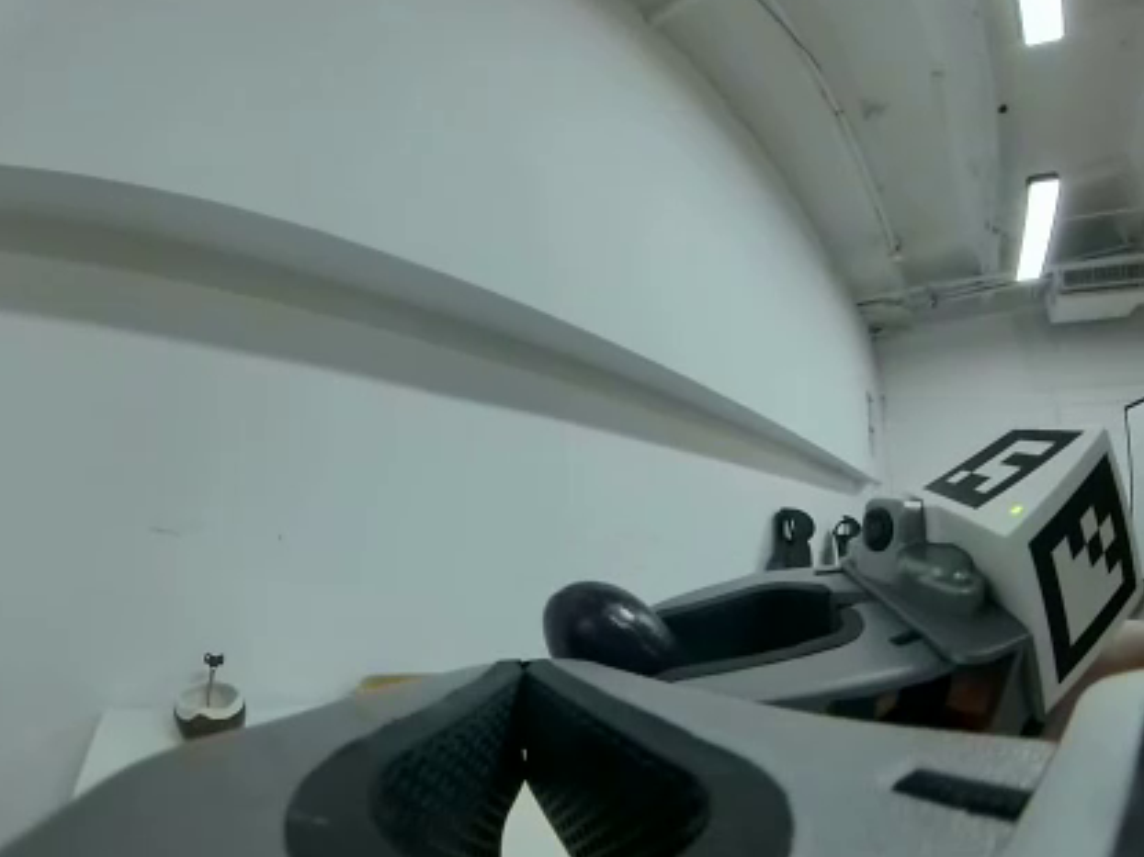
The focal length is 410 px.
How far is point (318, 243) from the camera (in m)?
0.560
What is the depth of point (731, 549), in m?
1.496
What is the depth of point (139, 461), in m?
0.502
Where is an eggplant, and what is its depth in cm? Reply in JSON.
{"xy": [605, 629], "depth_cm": 13.0}
